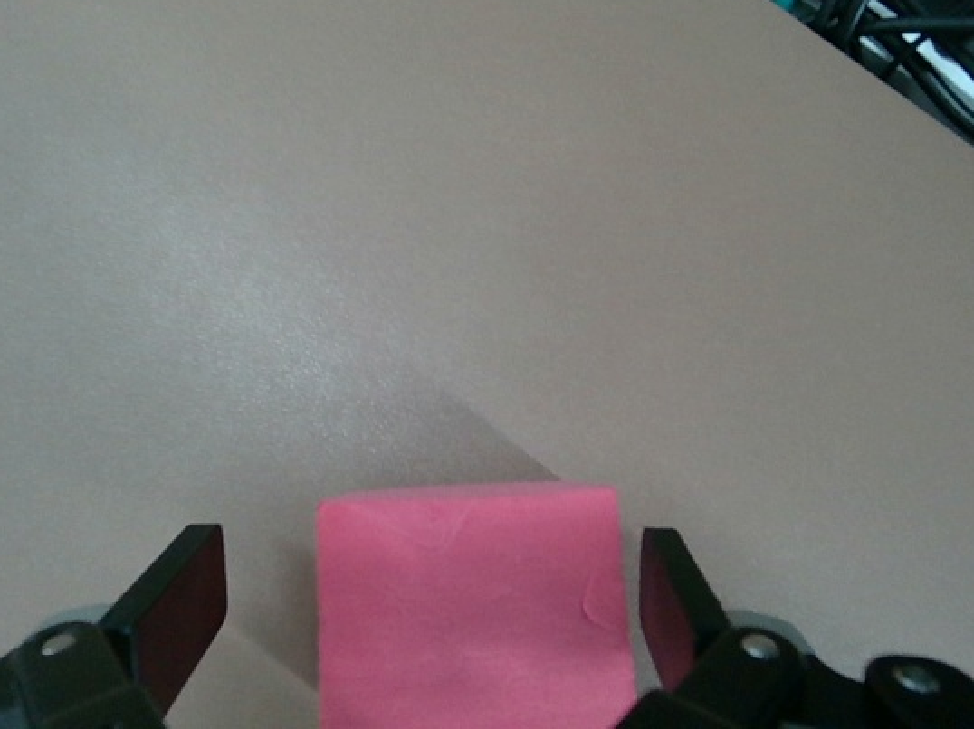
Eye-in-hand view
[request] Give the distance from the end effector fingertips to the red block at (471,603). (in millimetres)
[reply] I'd put it at 32 millimetres.
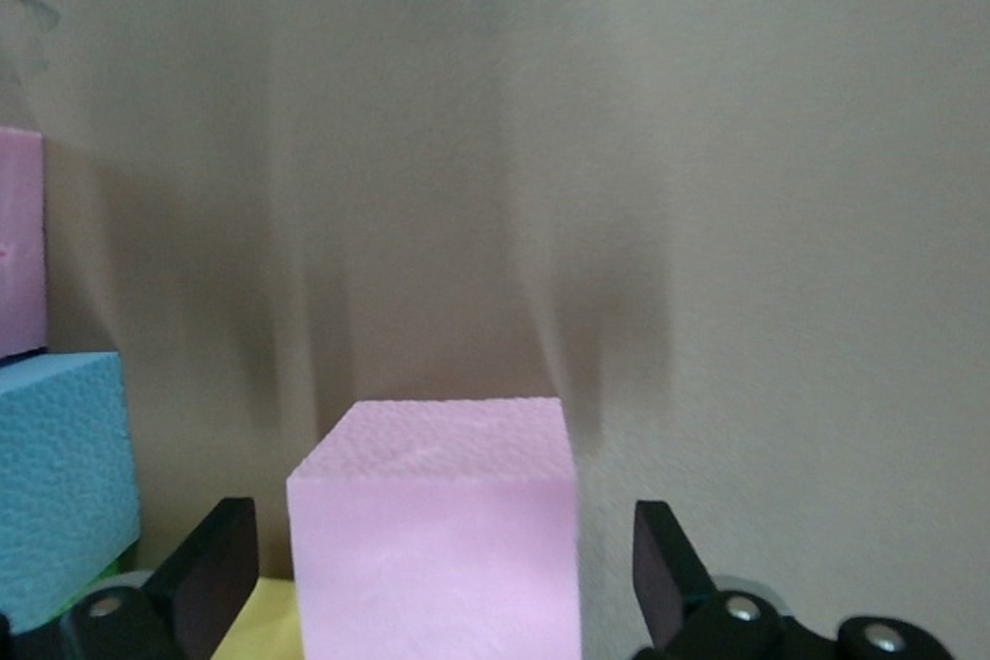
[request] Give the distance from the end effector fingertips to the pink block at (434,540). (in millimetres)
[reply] I'd put it at 35 millimetres.
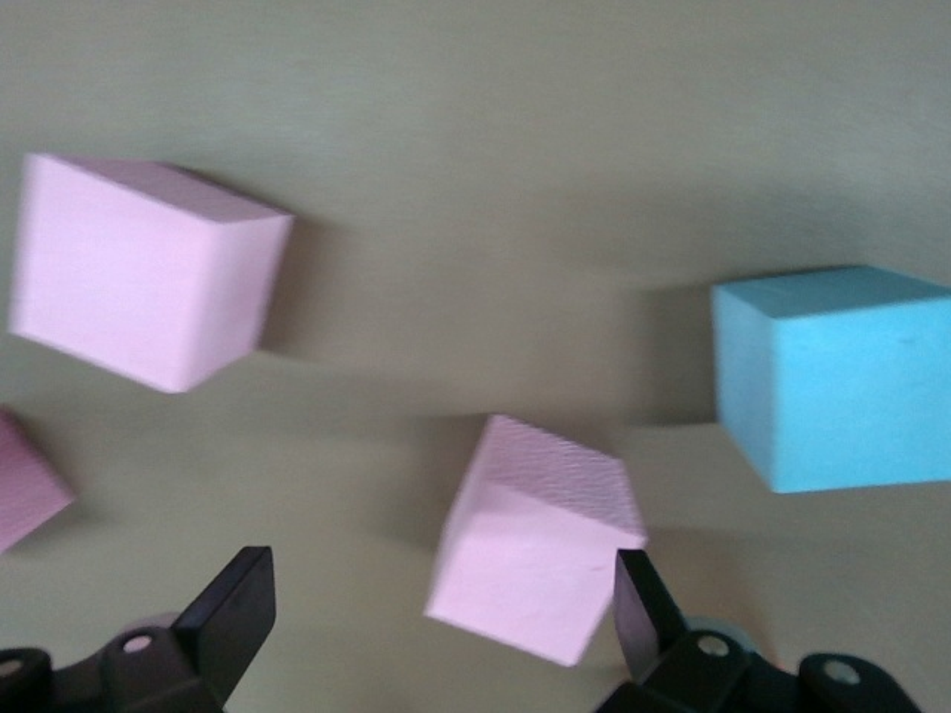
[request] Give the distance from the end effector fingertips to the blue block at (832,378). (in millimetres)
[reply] I'd put it at 133 millimetres.
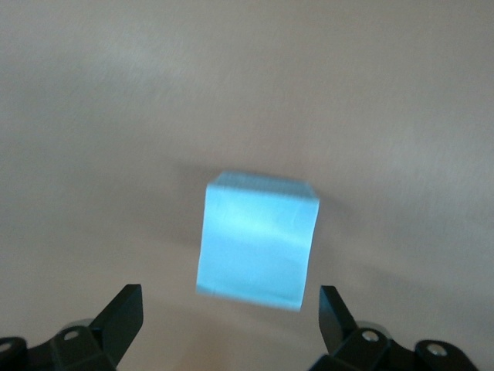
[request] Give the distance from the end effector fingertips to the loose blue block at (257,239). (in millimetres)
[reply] I'd put it at 39 millimetres.
